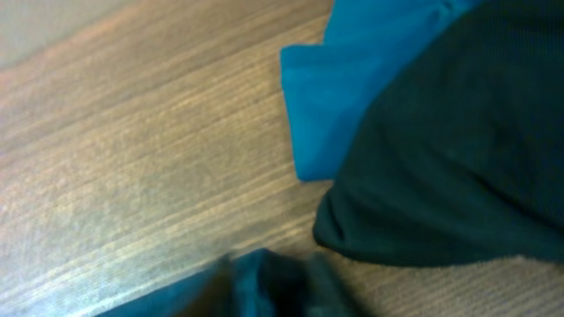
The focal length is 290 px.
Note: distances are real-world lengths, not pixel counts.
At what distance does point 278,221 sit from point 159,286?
63 mm

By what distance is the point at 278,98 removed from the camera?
0.17 meters

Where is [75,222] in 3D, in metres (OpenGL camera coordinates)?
(-0.115, -0.037, -0.160)

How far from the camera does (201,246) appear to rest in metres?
0.14

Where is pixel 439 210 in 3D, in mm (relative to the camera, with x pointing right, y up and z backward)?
(54, -18, -96)

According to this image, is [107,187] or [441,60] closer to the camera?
[441,60]

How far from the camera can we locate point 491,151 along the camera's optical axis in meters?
0.09

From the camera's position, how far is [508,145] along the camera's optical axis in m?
0.09

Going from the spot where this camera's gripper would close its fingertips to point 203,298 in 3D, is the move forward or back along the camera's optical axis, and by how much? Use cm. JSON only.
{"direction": "back", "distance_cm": 3.4}

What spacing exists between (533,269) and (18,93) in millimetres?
343

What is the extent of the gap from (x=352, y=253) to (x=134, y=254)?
0.354ft

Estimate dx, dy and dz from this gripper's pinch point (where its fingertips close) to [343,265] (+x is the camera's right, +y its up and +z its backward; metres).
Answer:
(0.027, -0.010, -0.023)

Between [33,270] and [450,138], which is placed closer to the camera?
[450,138]

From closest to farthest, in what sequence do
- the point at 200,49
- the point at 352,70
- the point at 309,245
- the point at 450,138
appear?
the point at 450,138 → the point at 309,245 → the point at 352,70 → the point at 200,49

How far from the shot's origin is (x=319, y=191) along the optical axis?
0.13 metres

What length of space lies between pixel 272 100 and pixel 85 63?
0.17 meters

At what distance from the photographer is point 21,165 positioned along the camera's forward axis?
0.19m

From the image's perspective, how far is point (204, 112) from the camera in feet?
0.57

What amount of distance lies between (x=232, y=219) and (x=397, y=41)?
12.3 cm

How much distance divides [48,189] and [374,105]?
7.73 inches

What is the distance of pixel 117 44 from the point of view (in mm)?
228

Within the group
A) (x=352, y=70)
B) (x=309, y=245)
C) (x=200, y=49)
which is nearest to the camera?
(x=309, y=245)

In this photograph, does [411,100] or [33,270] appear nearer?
[411,100]

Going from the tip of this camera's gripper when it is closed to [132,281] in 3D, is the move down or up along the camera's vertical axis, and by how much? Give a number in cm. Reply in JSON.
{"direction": "down", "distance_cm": 2.5}

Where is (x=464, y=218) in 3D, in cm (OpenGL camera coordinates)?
(6.1, -2.0, -9.2)

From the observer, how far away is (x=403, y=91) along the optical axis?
113 millimetres

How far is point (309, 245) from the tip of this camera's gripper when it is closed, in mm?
33
